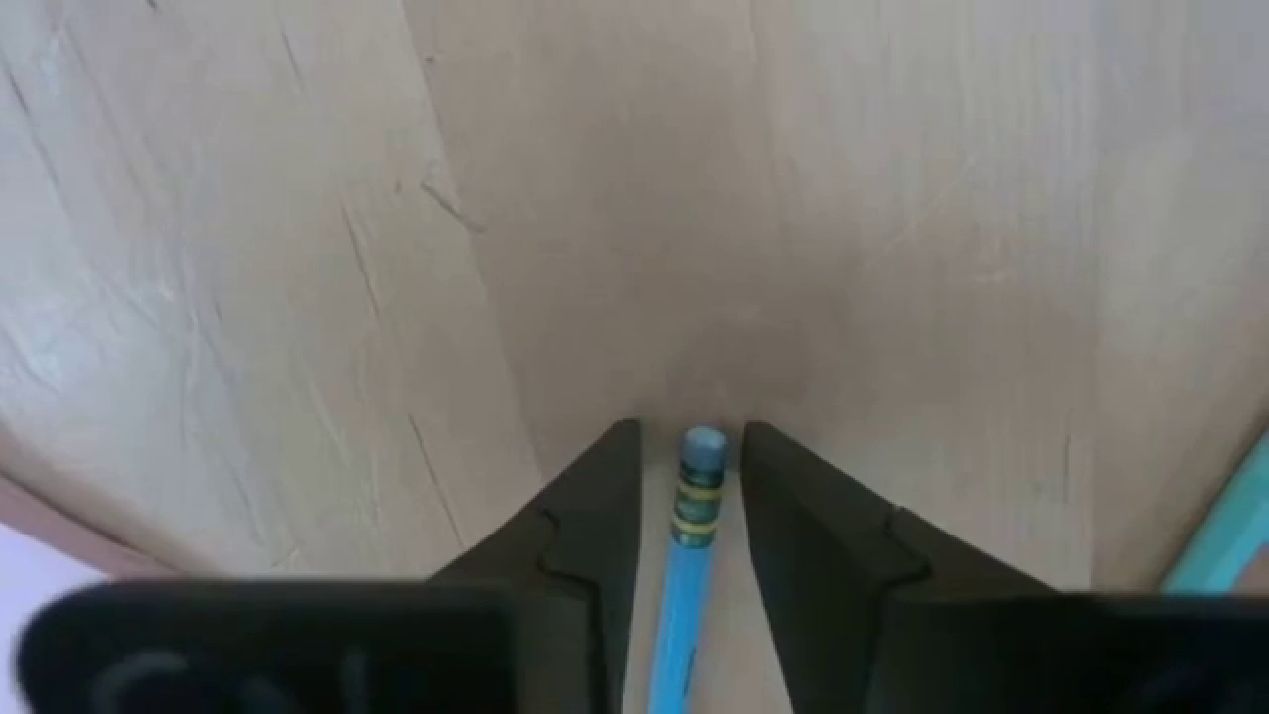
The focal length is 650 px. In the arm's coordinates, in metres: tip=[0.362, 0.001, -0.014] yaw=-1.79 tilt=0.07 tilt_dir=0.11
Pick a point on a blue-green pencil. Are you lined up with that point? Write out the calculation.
Blue-green pencil: at (694, 536)
Going straight down, the gripper lands at: (694, 465)
Error right in the image ≈ 0.000 m
Error up in the image ≈ -0.008 m
Image right, in the arm's axes = (cos(yaw), sin(yaw)) = (cos(-1.79), sin(-1.79)) = (-0.217, -0.976)
Image up, in the arm's axes = (-sin(yaw), cos(yaw)) = (0.976, -0.217)
Move = error right × image right + error up × image up = 0.000 × (-0.217, -0.976) + (-0.008) × (0.976, -0.217) = (-0.008, 0.002) m
Target = tip + move = (0.362, 0.001) + (-0.008, 0.002) = (0.354, 0.003) m
Length of the move = √((-0.008)² + 0.002²) = 0.008 m
Lined up (within 0.02 m)? 0.008 < 0.02, so yes
